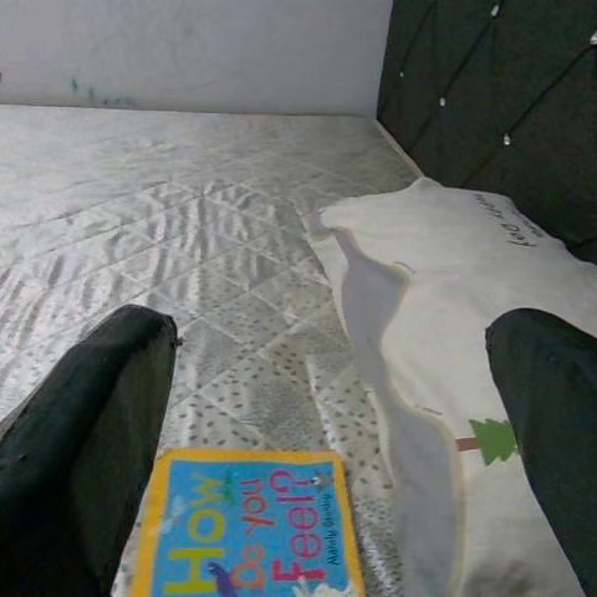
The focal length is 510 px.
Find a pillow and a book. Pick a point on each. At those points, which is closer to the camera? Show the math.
Pillow: at (427, 260), depth ≈ 57.2 cm
Book: at (239, 522), depth ≈ 46.3 cm
Compare the depths: 46.3 < 57.2
Closer to the camera: book
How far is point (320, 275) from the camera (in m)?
0.81
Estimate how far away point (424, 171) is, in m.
1.17
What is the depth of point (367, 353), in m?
0.57
